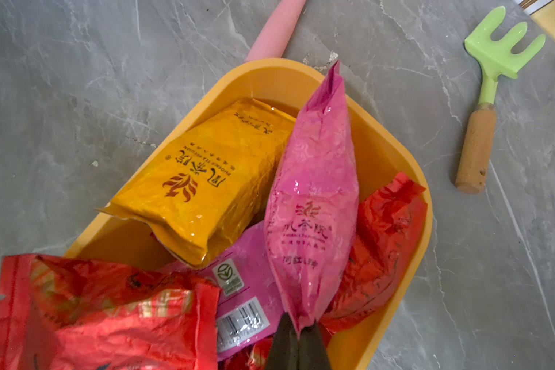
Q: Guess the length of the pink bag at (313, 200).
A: 0.111 m
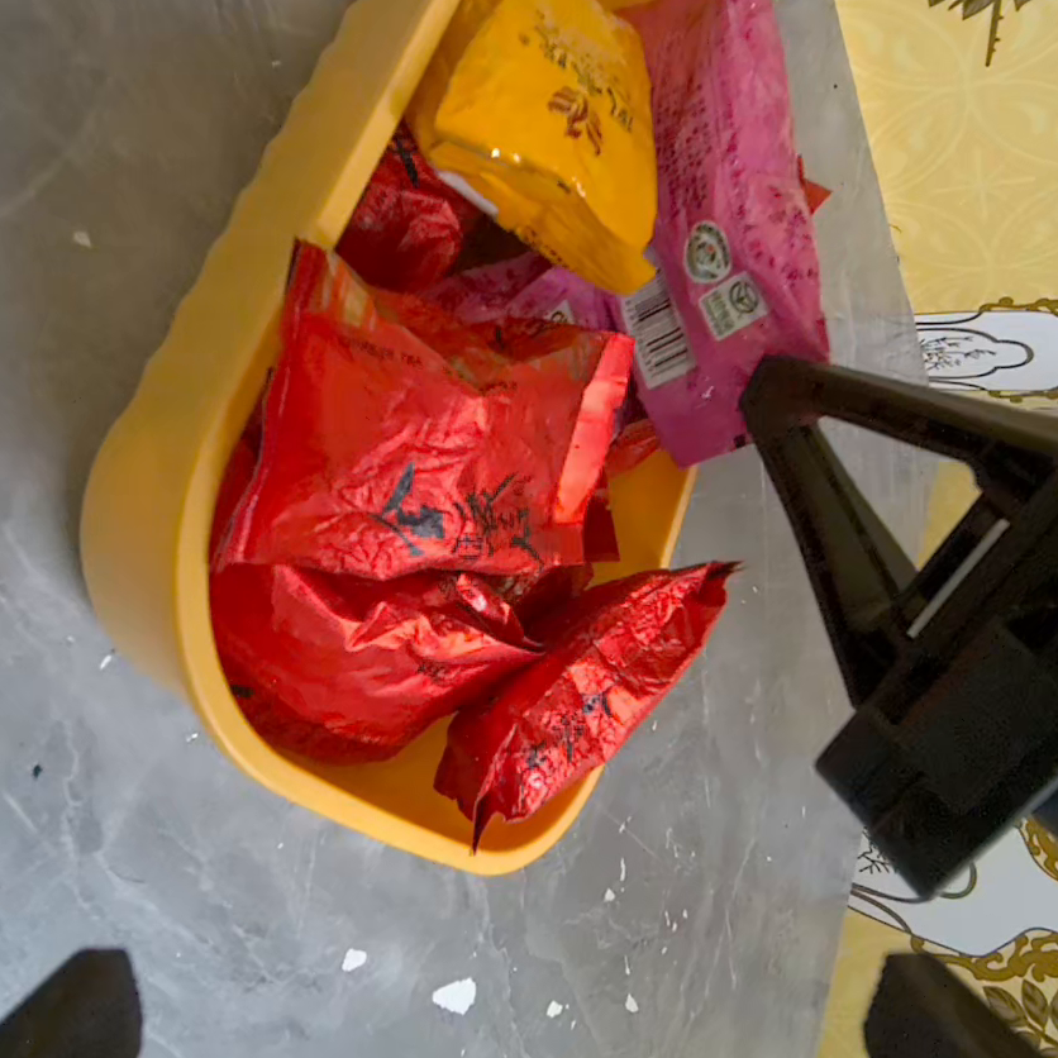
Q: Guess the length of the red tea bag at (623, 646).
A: 0.082 m
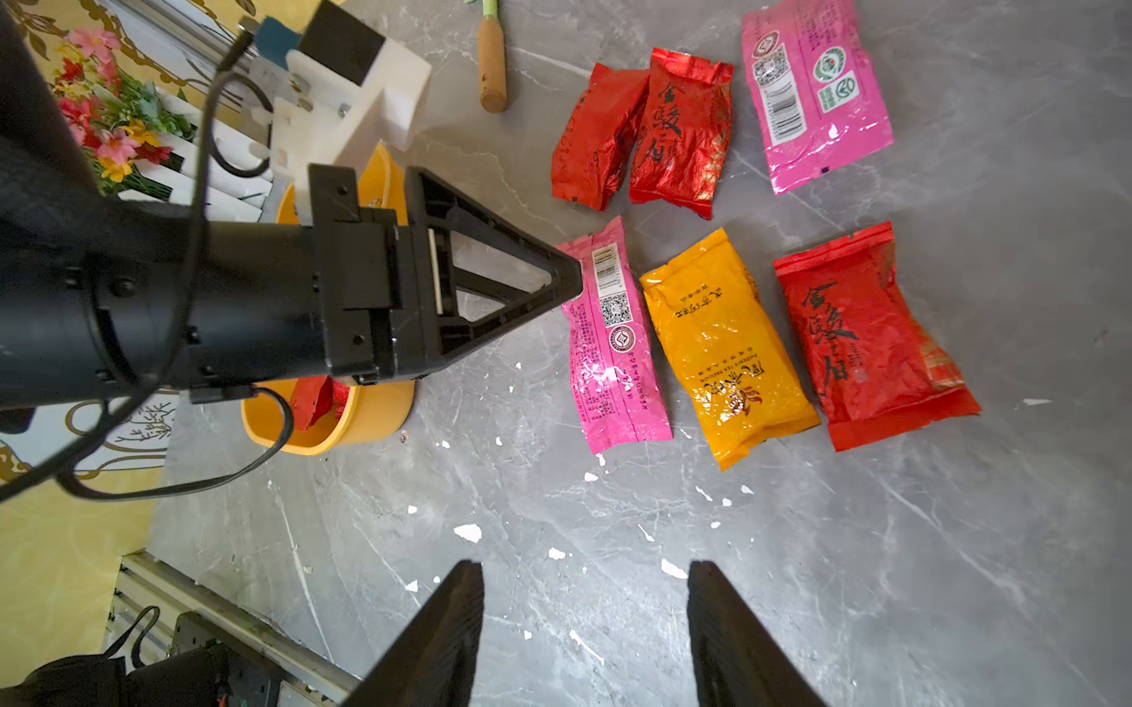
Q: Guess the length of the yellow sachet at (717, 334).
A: 0.105 m
